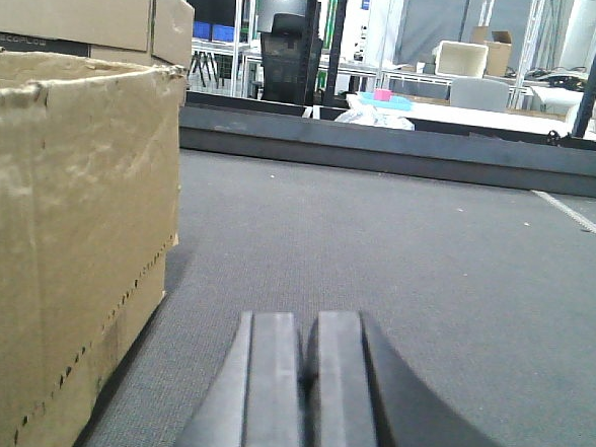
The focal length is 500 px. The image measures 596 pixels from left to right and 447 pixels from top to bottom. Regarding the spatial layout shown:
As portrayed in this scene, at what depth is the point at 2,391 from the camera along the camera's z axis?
197mm

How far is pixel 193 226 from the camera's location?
60.9 centimetres

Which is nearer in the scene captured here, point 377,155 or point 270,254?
point 270,254

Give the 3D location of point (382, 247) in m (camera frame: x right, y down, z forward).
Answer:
(0.104, 0.030, 0.615)

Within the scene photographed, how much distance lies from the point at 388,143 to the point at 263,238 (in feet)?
1.759

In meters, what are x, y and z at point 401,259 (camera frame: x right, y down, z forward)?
(0.122, 0.043, 0.590)

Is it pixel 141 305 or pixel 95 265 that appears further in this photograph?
pixel 141 305

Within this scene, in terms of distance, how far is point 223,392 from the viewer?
8.6 cm

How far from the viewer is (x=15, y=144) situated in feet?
0.583

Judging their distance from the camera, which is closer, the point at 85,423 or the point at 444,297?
the point at 85,423

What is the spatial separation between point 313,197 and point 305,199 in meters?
0.021

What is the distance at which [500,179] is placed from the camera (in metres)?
1.095

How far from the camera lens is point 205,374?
14.84 inches

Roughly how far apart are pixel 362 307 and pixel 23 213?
1.273 ft

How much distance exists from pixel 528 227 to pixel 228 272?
483 millimetres

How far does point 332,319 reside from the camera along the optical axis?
10.5 cm

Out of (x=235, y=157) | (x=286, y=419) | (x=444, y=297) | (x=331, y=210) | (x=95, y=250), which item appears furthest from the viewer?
(x=235, y=157)

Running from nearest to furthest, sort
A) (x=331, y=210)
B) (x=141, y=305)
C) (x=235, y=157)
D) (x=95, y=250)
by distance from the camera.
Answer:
(x=95, y=250) → (x=141, y=305) → (x=331, y=210) → (x=235, y=157)

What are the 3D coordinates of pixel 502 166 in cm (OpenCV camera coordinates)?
(43.3, -12.1, 106.3)

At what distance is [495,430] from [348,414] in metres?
0.331

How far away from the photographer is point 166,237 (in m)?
0.438

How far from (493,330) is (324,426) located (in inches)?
16.47

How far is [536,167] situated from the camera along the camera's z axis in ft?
3.489
